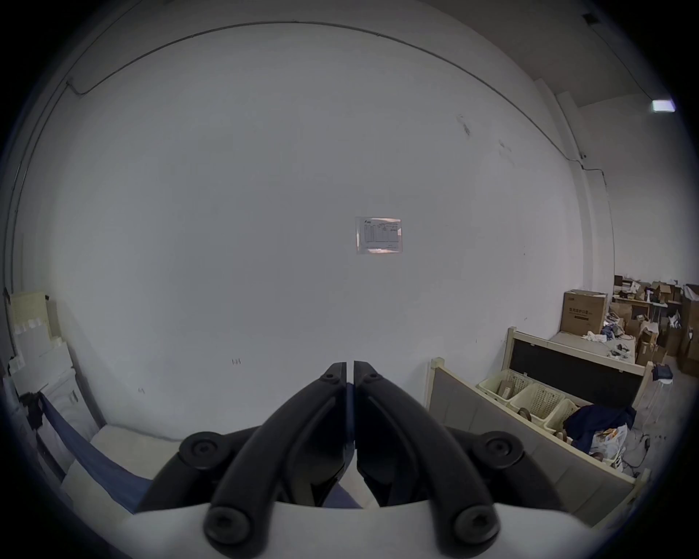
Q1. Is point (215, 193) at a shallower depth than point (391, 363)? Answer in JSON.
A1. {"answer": true}

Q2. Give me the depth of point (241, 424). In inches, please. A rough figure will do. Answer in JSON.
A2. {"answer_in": 30}

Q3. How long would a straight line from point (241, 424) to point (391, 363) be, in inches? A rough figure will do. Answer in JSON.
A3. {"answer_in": 33}

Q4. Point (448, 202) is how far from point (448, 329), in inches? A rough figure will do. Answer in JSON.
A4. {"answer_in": 28}

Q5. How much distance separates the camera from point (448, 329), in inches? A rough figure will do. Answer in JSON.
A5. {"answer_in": 43}

